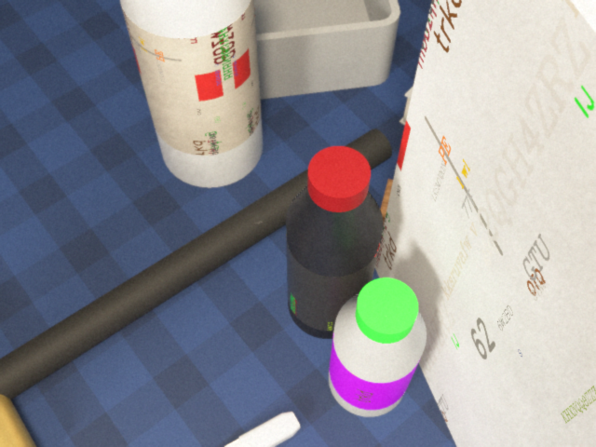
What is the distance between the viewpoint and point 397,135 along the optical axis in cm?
54.8

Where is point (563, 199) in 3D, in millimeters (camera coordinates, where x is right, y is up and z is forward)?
(87, 8, 237)

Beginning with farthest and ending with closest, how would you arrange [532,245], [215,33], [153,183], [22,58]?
1. [22,58]
2. [153,183]
3. [215,33]
4. [532,245]

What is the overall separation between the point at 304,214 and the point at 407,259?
0.082 m

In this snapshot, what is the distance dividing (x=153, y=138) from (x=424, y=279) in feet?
0.824

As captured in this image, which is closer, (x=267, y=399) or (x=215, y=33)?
(x=215, y=33)

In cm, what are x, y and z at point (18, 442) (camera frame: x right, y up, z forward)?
(-15.9, -12.4, 40.9)

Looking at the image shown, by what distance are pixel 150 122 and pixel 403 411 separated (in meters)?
0.285

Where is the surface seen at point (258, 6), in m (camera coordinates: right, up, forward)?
(-0.034, 0.184, 0.612)

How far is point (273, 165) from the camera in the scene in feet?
1.752

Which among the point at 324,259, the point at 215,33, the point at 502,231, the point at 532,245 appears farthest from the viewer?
the point at 215,33

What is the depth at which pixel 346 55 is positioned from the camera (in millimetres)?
537

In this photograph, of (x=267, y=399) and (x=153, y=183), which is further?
(x=153, y=183)

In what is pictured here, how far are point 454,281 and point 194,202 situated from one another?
227 mm

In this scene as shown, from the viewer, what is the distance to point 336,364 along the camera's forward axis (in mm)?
401

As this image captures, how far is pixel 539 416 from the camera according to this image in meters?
0.305

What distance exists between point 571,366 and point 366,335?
0.379 ft

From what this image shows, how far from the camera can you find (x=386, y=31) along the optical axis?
1.716 ft

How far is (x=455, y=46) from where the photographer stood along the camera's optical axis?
0.278 meters

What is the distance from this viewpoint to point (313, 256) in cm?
37.3

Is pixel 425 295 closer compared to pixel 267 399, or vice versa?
pixel 425 295

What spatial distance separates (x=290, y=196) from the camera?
0.491 m

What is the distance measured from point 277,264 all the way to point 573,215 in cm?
28.0
